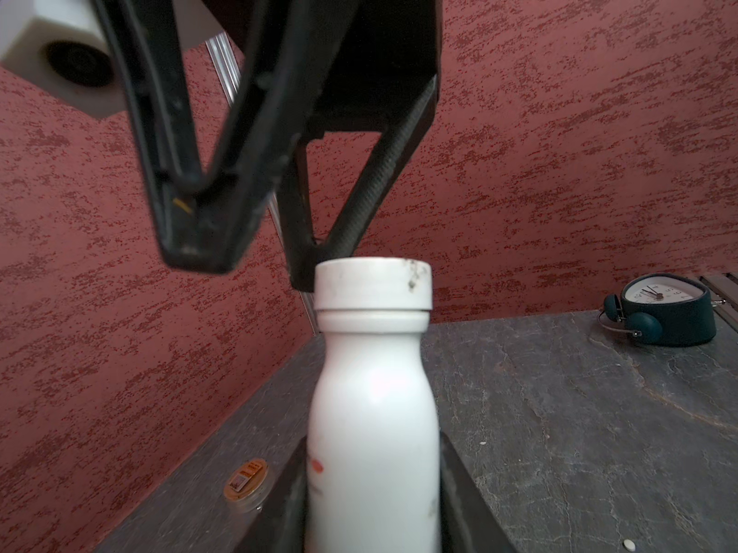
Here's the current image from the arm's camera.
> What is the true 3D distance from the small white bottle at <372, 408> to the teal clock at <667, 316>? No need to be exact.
0.46 meters
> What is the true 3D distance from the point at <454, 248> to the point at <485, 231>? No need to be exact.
0.07 meters
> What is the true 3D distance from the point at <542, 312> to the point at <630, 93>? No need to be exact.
0.35 meters
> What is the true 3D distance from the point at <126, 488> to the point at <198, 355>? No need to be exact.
0.19 meters
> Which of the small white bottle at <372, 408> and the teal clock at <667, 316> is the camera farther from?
the teal clock
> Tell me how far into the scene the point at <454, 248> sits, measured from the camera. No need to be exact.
0.63 meters
